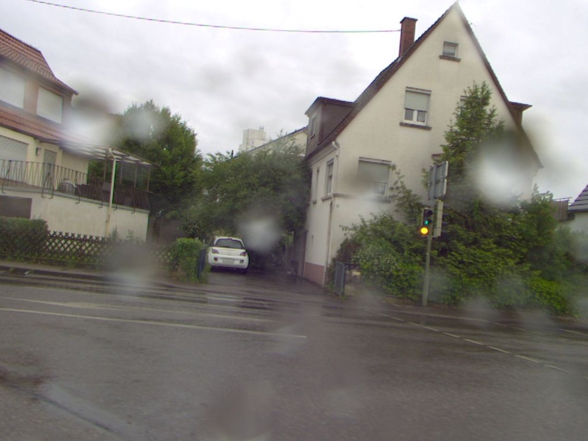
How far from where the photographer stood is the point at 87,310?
28.3 feet

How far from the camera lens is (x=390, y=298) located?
1664 cm

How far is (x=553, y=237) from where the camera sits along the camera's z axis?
57.7 ft

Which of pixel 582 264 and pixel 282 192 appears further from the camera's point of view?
pixel 282 192

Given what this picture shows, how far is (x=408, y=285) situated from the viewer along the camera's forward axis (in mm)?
16531

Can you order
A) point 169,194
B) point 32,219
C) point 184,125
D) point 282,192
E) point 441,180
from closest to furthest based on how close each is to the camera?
point 441,180 → point 32,219 → point 282,192 → point 169,194 → point 184,125

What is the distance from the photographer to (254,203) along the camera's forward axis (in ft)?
74.6

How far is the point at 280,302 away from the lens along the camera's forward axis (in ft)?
44.6

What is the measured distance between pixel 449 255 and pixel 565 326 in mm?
4034

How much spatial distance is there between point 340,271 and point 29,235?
10.2m

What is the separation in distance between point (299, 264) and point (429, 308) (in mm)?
9775

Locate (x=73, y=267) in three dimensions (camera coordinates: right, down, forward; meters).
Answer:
(-6.30, 1.31, 15.21)

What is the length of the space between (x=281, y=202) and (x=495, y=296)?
9856 millimetres

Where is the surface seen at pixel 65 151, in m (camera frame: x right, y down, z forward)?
(-10.01, -2.91, 23.58)

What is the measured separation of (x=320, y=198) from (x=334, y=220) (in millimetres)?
2866

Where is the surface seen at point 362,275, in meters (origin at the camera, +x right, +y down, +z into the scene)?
(2.18, 1.67, 16.47)

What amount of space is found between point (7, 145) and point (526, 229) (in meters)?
18.7

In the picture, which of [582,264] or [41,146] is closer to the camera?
[582,264]

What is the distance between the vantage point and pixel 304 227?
81.4 feet

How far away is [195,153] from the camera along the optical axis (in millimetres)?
33191

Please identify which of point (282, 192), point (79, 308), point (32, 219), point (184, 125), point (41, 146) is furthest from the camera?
point (184, 125)

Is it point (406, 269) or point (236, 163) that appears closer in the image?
point (406, 269)

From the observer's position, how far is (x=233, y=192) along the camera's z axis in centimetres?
2420
